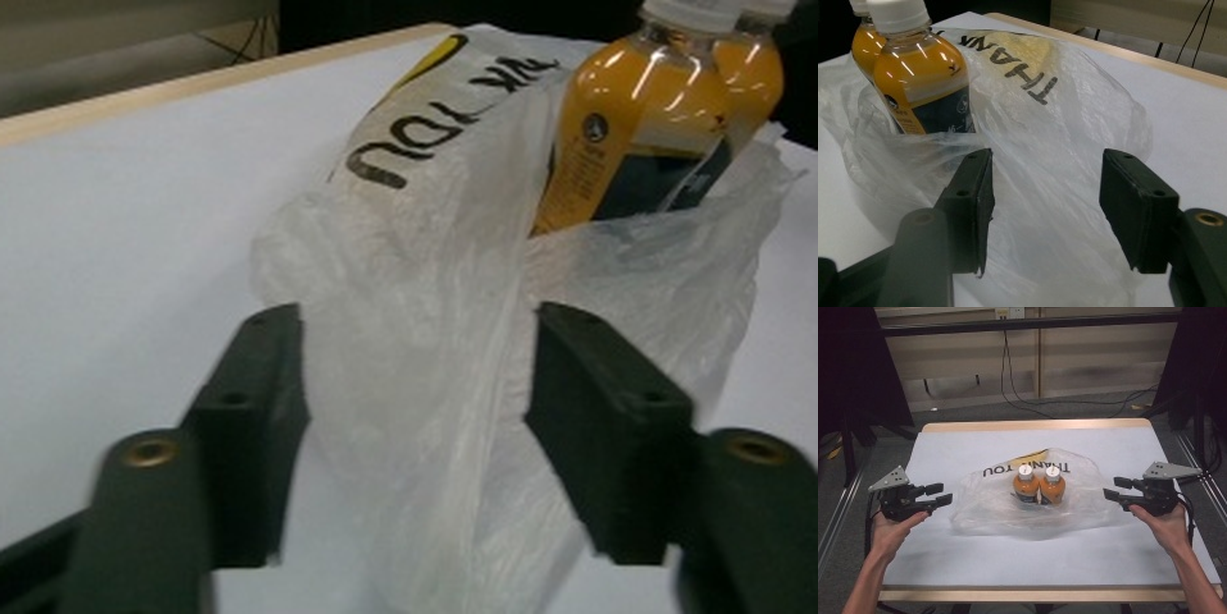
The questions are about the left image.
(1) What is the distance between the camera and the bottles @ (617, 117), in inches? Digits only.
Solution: 8.5
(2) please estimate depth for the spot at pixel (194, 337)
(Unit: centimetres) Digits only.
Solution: 25.8
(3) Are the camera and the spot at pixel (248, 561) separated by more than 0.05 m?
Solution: Yes.
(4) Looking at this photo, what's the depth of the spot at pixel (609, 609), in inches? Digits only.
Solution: 8.3
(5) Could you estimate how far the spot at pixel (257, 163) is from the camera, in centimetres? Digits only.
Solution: 37.5
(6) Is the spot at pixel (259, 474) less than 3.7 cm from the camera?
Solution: No.
